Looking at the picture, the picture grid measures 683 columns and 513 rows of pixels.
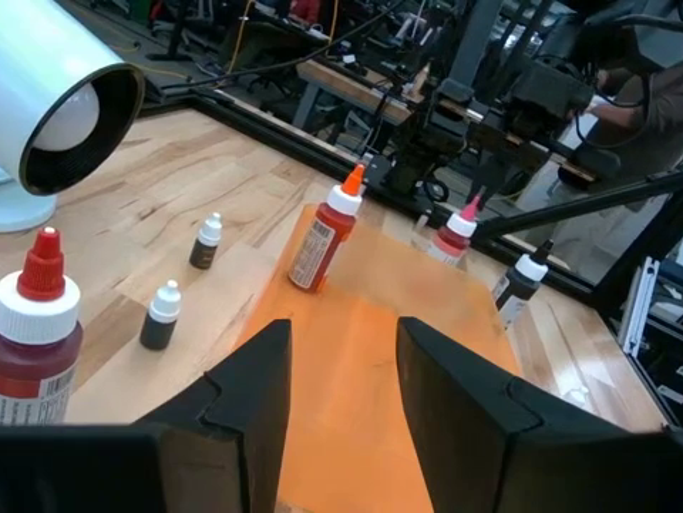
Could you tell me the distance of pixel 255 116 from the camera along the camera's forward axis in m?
0.81

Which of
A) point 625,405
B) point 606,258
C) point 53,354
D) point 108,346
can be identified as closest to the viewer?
point 53,354

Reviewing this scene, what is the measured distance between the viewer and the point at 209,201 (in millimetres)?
495

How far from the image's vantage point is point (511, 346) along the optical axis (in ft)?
1.69

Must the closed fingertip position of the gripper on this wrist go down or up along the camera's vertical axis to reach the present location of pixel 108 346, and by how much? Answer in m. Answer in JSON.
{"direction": "down", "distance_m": 0.036}

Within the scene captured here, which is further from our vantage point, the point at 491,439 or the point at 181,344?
the point at 181,344

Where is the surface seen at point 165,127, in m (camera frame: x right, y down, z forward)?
(-0.246, -0.180, 0.627)

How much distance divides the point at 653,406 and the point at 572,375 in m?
0.11

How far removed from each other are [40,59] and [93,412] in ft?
0.66

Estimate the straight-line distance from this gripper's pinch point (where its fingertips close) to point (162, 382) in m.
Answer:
0.20

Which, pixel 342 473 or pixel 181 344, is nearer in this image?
pixel 342 473

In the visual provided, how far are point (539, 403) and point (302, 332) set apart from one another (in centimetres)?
31.3

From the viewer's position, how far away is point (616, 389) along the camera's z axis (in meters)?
0.54

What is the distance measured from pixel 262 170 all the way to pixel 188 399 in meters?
0.60

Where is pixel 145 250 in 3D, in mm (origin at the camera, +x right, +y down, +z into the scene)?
(-162, -5, 370)

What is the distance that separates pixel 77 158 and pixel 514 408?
34.2 cm

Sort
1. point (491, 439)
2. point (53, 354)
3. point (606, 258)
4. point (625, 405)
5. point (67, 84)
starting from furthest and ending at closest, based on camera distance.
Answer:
point (606, 258)
point (625, 405)
point (67, 84)
point (53, 354)
point (491, 439)

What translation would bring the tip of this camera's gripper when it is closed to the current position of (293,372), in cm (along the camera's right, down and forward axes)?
(-3.6, 6.3, 21.9)

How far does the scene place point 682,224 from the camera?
0.69 metres

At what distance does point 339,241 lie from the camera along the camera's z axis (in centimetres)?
40.3

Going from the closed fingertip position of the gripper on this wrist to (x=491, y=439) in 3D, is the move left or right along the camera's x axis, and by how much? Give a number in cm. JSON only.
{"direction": "right", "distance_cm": 1.9}

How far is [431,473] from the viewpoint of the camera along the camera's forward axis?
0.280 ft

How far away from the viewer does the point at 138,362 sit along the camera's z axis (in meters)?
0.27

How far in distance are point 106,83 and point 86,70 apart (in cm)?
4.9

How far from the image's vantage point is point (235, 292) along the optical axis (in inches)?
14.86

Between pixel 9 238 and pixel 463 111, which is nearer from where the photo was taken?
pixel 9 238

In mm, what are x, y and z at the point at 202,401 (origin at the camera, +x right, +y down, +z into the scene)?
(-20, 21, 65)
